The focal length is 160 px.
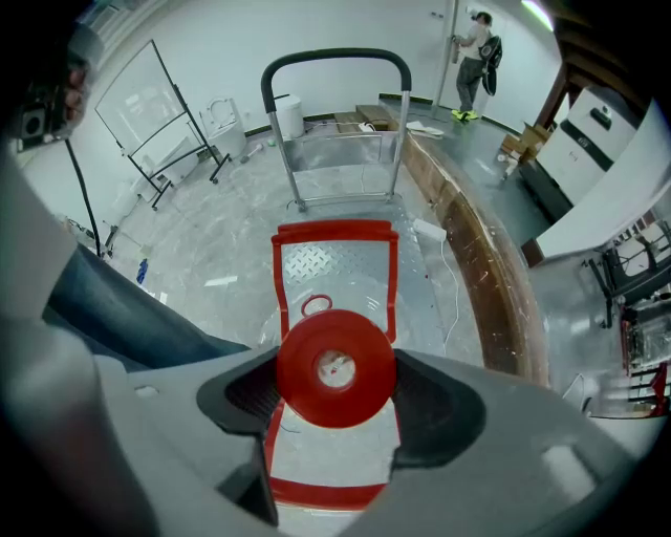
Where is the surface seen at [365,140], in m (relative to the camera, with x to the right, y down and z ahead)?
(0.114, -0.509, 0.508)

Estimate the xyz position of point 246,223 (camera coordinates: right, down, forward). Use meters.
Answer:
(-0.656, -0.353, 1.061)

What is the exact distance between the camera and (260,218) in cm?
106.6

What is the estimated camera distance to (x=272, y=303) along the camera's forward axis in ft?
2.638

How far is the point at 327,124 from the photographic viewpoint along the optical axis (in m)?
1.778

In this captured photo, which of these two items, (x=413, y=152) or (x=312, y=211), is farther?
(x=413, y=152)

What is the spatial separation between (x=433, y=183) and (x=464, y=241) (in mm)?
470

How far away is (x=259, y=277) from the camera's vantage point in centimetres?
87.3

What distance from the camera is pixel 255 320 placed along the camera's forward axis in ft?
2.538

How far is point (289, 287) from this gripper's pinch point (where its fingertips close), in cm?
55.9

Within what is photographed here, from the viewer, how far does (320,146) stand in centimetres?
52.3

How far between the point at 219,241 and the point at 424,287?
132.4cm

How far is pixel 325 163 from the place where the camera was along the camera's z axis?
23.23 inches

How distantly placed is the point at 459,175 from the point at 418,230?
1.427 feet

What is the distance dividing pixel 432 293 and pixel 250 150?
8.290 feet

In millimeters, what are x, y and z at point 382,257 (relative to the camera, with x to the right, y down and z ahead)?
(195, -60, 655)

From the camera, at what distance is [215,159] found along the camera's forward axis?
133.2 cm

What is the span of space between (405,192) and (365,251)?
77.5 centimetres

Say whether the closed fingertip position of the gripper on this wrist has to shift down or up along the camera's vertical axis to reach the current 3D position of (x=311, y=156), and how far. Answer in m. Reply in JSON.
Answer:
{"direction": "up", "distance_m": 0.519}

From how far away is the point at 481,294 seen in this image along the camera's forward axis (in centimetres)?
63.3

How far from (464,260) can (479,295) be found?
20.7 centimetres

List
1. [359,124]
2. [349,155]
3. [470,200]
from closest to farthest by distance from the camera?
[349,155]
[470,200]
[359,124]

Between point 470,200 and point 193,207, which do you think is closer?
point 470,200

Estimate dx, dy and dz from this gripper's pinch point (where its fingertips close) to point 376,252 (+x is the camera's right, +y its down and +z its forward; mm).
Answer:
(182, -136, 560)

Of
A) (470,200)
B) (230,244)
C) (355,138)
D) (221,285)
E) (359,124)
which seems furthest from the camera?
(359,124)

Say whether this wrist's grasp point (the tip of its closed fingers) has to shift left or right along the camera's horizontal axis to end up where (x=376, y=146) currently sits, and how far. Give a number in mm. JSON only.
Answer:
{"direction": "right", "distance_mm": 171}

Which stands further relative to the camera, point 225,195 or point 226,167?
point 226,167
